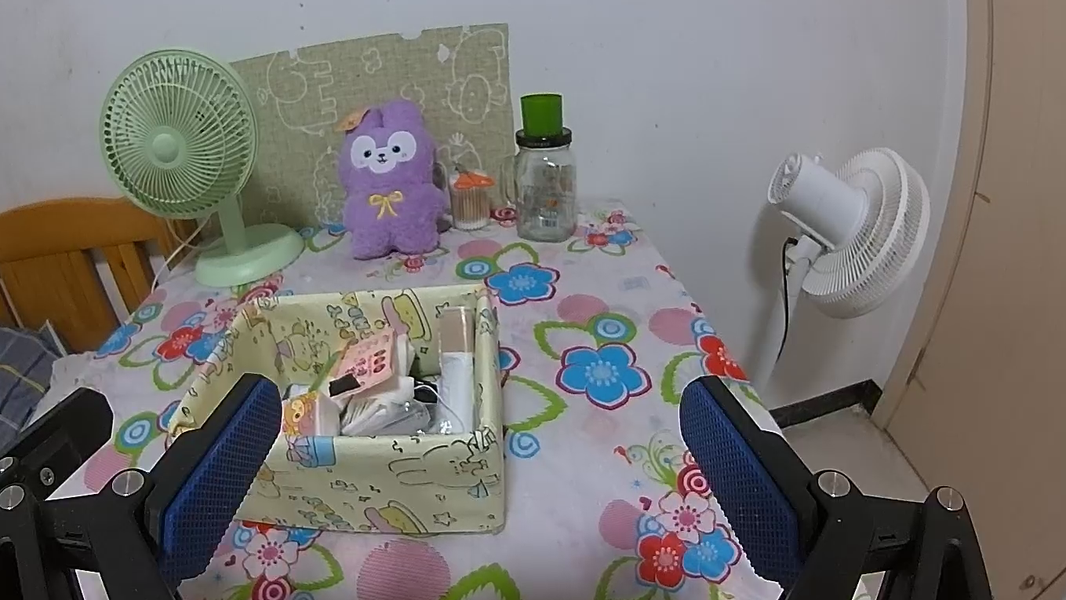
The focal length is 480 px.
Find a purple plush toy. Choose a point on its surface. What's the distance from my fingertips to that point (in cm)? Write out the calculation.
Where the fingertips would meet: at (483, 375), depth ~ 12.9 cm
Purple plush toy: at (394, 204), depth ~ 60.5 cm
Ahead = object depth - fingertip depth = 60.5 - 12.9 = 47.6 cm
Right of the fingertips ~ -10.9 cm
Down from the fingertips ~ -8.3 cm
Straight-line distance = sqrt(ahead**2 + right**2 + down**2) = sqrt(47.6**2 + (-10.9)**2 + (-8.3)**2) = 49.5 cm
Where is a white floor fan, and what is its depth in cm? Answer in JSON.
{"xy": [860, 218], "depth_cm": 56.1}
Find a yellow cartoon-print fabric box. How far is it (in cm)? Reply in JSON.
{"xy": [437, 481], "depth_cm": 23.4}
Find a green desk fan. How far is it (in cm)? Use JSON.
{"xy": [176, 122], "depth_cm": 45.7}
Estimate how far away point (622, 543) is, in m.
0.24
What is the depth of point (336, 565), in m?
0.24
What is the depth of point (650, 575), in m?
0.22
